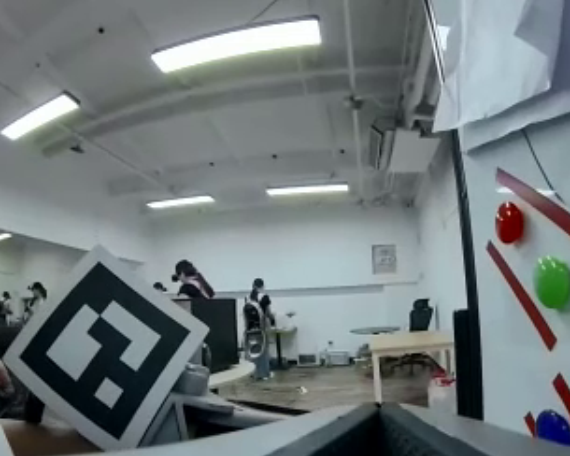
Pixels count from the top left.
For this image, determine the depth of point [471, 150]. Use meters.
about 0.218 m

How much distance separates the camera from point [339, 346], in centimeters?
about 433.3 cm

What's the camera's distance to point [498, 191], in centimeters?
about 17.3 cm

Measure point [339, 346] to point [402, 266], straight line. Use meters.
about 1.709 m

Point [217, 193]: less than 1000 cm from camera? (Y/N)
Y

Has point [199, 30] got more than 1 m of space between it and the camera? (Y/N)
Y

